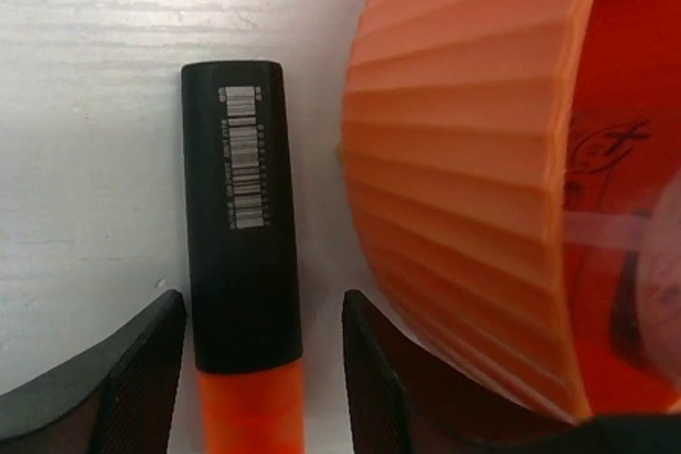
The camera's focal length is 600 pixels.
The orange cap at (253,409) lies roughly 0.018 metres from the fingertips.
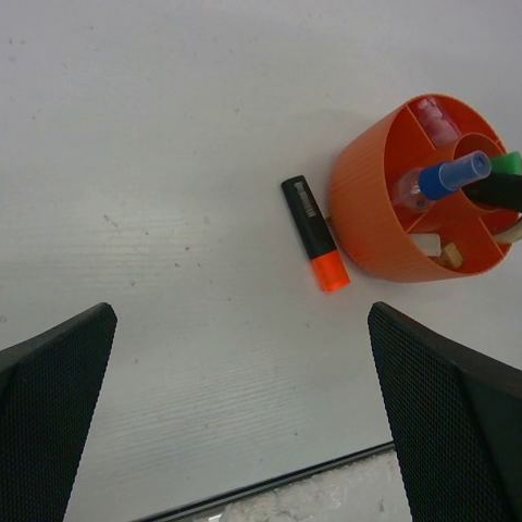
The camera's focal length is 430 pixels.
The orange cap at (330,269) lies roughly 0.230 metres from the fingertips.
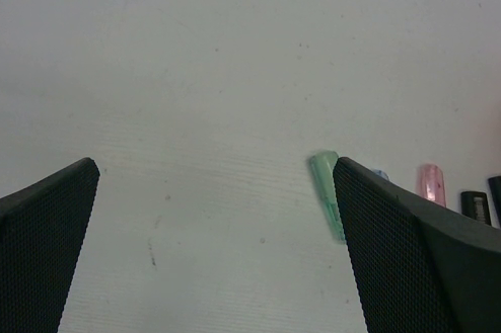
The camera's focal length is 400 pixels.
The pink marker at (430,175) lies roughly 0.307 metres from the fingertips.
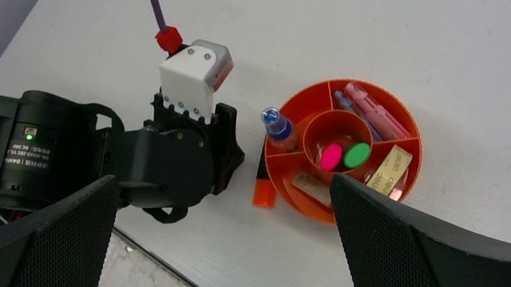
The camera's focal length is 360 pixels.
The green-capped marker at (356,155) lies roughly 0.201 metres from the fingertips.
